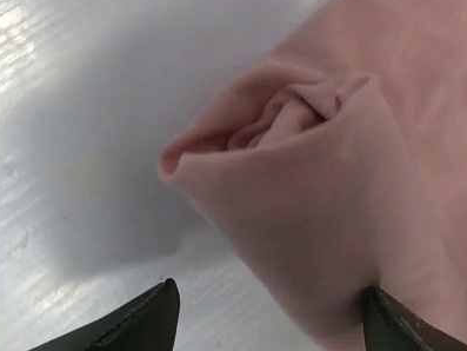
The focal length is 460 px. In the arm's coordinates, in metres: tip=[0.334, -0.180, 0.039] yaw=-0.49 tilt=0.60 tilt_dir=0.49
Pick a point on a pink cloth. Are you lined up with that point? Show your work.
Pink cloth: pixel (447, 144)
Spot straight below the gripper: (267, 293)
Error right in the image ≈ 0.079 m
Error up in the image ≈ 0.040 m
Image right, in the arm's axes = (cos(yaw), sin(yaw)) = (cos(-0.49), sin(-0.49)) = (0.882, -0.471)
Image up, in the arm's axes = (-sin(yaw), cos(yaw)) = (0.471, 0.882)
Move = error right · image right + error up · image up = 0.079 · (0.882, -0.471) + 0.040 · (0.471, 0.882) = (0.089, -0.002) m
Target = tip + move = (0.334, -0.180) + (0.089, -0.002) = (0.423, -0.182) m
Distance to move = √(0.089² + (-0.002)²) = 0.089 m
Lined up (within 0.02 m)? 0.089 ≥ 0.02, so no
